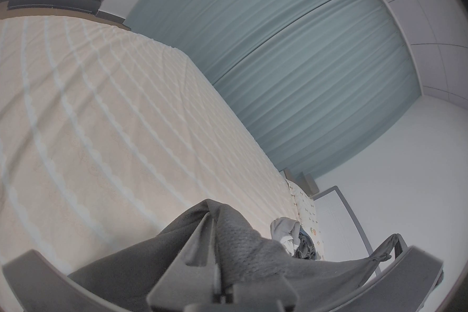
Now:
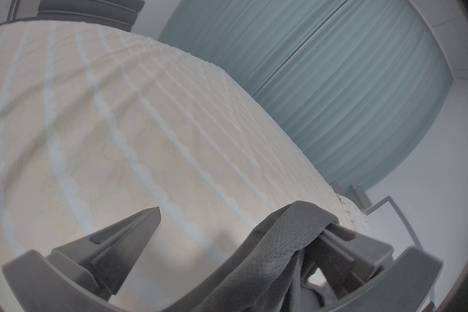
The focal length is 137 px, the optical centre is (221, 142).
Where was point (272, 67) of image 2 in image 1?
[237, 57]
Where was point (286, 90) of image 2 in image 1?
[247, 80]
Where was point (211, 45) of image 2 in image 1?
[180, 27]
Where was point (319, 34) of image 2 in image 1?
[287, 31]
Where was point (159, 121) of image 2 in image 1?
[109, 116]
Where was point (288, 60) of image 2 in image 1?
[253, 52]
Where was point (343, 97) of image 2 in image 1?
[300, 93]
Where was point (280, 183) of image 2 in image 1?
[213, 166]
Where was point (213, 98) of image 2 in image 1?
[164, 89]
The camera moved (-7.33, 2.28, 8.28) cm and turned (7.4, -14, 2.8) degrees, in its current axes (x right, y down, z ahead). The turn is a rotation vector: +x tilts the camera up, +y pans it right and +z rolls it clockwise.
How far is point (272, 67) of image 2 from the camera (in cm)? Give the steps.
In image 1: (237, 57)
Lens distortion: too large to triangulate
Estimated depth ~ 119.8 cm
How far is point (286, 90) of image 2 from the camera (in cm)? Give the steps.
In image 1: (247, 80)
Lens distortion: too large to triangulate
Estimated depth ~ 121.1 cm
